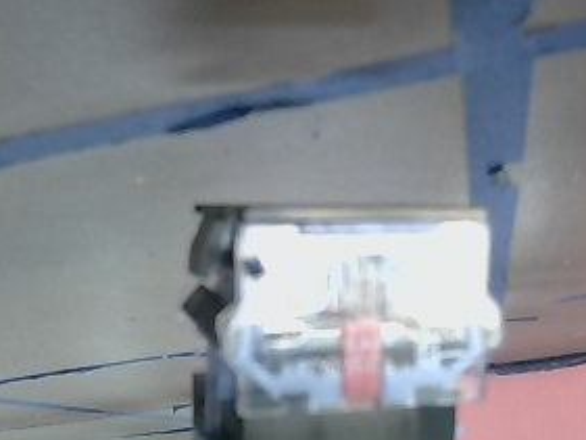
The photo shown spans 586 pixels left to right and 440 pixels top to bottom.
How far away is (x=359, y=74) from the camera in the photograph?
5.50 inches

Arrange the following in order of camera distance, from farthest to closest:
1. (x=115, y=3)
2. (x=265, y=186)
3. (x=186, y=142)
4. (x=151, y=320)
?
(x=151, y=320) > (x=265, y=186) > (x=186, y=142) > (x=115, y=3)

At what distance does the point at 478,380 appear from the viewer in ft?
0.406

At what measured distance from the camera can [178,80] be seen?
13.4 cm

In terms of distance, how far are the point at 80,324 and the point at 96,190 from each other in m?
0.138

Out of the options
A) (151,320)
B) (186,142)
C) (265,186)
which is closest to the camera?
(186,142)

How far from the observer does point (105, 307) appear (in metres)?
0.286

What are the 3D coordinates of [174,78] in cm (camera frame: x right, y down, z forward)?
(-1.6, -1.9, 13.3)

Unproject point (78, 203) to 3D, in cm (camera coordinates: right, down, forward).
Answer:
(-4.0, -0.3, 18.2)

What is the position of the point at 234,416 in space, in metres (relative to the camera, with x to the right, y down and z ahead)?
(-0.007, 0.024, 0.118)

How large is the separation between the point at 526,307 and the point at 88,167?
257mm

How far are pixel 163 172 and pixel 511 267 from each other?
15.9 cm

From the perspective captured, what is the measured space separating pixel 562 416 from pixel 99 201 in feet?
1.548

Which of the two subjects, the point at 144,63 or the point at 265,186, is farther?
the point at 265,186

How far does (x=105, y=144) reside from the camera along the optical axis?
15.4 cm

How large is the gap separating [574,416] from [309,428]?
509 millimetres

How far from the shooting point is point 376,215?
0.384 feet

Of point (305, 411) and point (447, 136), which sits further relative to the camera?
point (447, 136)

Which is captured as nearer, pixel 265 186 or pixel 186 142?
pixel 186 142

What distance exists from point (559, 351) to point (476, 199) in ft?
1.260

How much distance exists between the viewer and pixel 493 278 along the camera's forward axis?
31.2 centimetres

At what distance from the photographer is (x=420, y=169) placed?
0.190 meters

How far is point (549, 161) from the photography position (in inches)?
7.60
